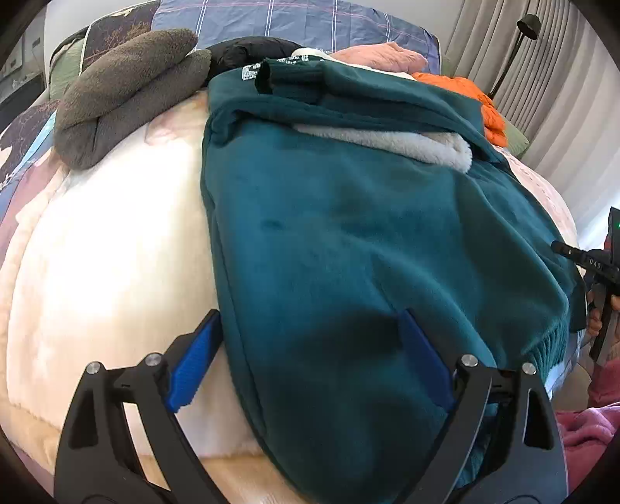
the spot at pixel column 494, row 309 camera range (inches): 5.3
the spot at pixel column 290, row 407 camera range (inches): 3.5
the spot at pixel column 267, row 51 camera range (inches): 11.4
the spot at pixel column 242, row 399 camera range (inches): 3.6
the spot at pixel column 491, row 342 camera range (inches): 4.8
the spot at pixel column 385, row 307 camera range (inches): 4.9
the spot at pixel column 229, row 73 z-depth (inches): 10.3
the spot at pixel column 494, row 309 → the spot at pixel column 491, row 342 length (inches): 1.0
